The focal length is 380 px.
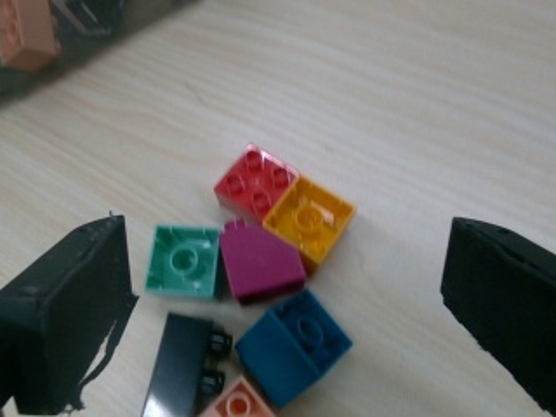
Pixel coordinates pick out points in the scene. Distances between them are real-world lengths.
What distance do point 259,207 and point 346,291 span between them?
58 mm

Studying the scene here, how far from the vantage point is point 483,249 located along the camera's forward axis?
83mm

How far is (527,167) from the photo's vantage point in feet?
0.679

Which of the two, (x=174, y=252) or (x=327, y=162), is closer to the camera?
(x=174, y=252)

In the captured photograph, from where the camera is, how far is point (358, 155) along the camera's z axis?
21.2 centimetres

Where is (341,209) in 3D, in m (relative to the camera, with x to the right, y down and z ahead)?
(0.029, 0.000, 0.178)

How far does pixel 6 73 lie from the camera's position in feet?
0.702

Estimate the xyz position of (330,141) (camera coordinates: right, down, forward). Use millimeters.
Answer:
(29, -38, 216)

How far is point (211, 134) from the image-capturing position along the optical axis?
0.220 m

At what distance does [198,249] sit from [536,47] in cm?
23.2

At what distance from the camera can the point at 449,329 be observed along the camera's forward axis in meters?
0.177

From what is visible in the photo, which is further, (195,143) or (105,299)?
(195,143)

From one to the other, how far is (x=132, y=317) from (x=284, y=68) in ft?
0.555

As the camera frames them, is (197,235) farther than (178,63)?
No

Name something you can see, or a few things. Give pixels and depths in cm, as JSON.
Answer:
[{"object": "red brick", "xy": [256, 179], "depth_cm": 18.6}]

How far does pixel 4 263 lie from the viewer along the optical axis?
19.3cm

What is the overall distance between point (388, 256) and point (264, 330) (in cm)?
7.6

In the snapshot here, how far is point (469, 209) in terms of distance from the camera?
0.199 meters
